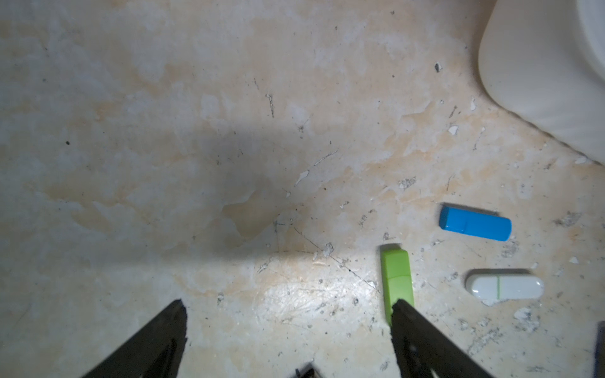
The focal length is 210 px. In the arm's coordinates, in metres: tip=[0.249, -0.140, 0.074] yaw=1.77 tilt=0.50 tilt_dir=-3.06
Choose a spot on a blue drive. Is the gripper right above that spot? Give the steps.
Blue drive: at (461, 221)
Where the gripper would land: (292, 263)
Offset right in the picture ≈ 0.126 m
Offset up in the picture ≈ 0.030 m
Picture right, in the arm's axes = (cos(yaw), sin(yaw)) = (cos(1.77), sin(1.77)) = (-0.198, 0.980)
Picture up, in the arm's axes = (-sin(yaw), cos(yaw)) = (-0.980, -0.198)
Move = offset right × picture right + offset up × picture up = 0.126 × (-0.198, 0.980) + 0.030 × (-0.980, -0.198) = (-0.054, 0.118) m
Goal = tip + move = (0.249, -0.140) + (-0.054, 0.118) = (0.195, -0.022) m
Distance to move = √((-0.054)² + 0.118²) = 0.130 m
Lined up (within 0.02 m)? 0.130 ≥ 0.02, so no
